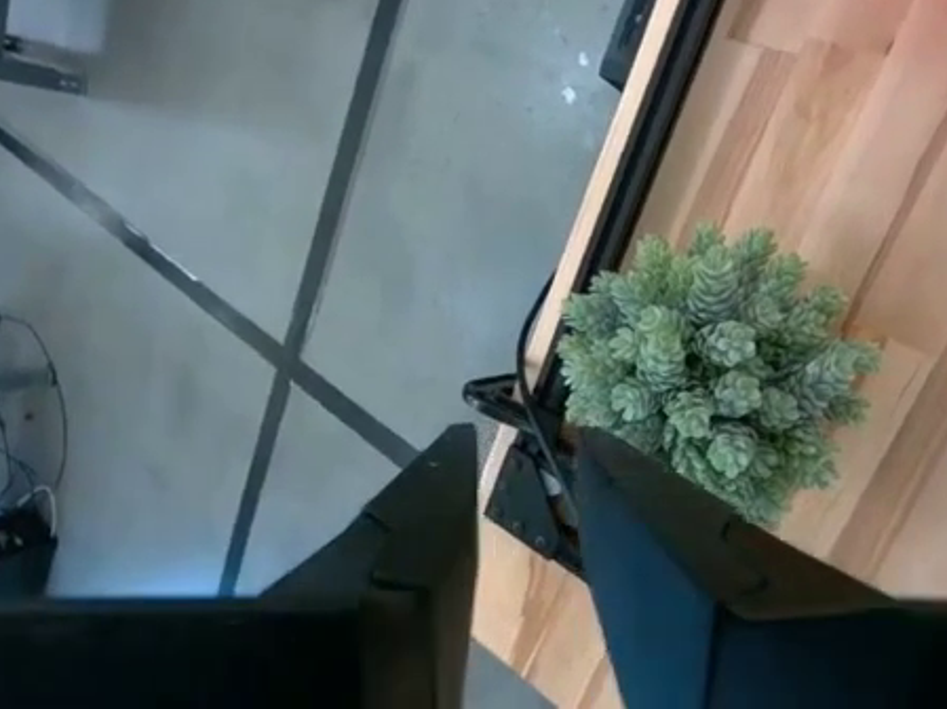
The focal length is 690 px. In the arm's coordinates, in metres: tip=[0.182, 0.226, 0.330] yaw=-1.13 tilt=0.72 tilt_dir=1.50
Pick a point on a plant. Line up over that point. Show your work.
Plant: pixel (709, 363)
Going straight down, the gripper lands at: (818, 371)
Offset right in the picture ~ -0.041 m
Offset up in the picture ~ 0.003 m
Picture right, in the arm's axes = (cos(yaw), sin(yaw)) = (cos(-1.13), sin(-1.13)) = (0.427, -0.904)
Picture up, in the arm's axes = (-sin(yaw), cos(yaw)) = (0.904, 0.427)
Move = offset right * picture right + offset up * picture up = -0.041 * (0.427, -0.904) + 0.003 * (0.904, 0.427) = (-0.015, 0.038) m
Target = tip + move = (0.182, 0.226) + (-0.015, 0.038) = (0.167, 0.264) m
Distance to move = sqrt((-0.015)**2 + 0.038**2) = 0.041 m
Lined up before the move (within 0.02 m)? 0.041 >= 0.02, so no
